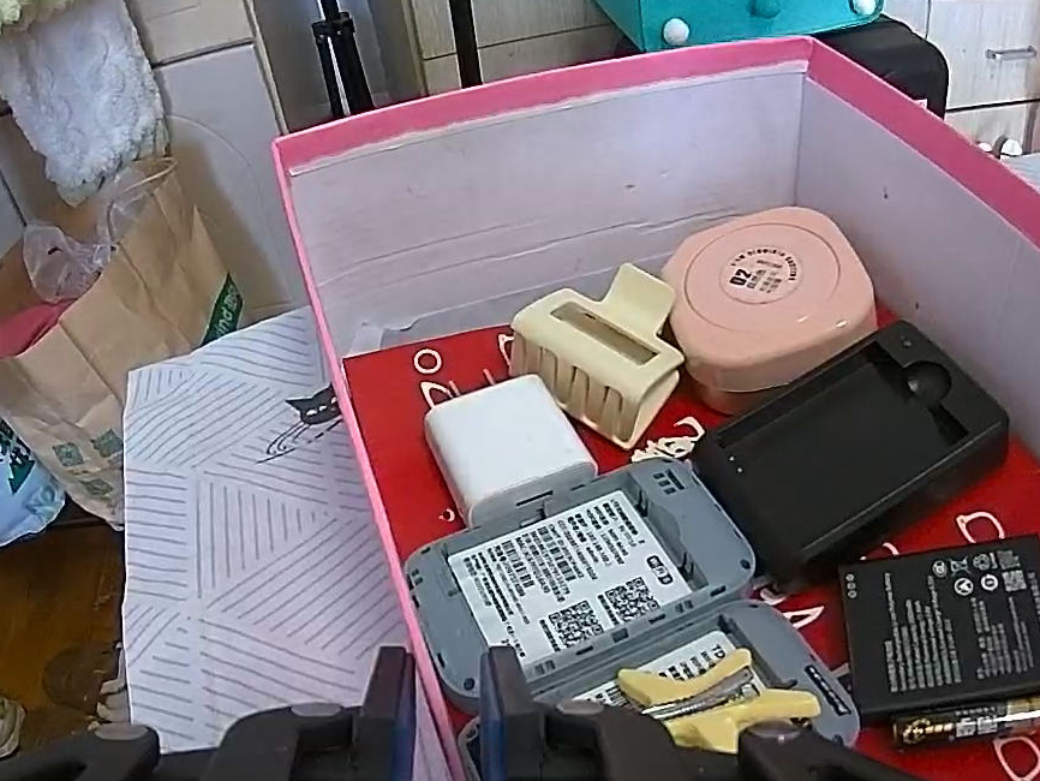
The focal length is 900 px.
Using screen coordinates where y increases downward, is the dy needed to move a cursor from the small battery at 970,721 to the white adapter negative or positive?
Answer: negative
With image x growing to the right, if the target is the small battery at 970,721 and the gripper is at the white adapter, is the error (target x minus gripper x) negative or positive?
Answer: positive
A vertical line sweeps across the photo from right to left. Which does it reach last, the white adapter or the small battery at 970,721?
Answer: the white adapter
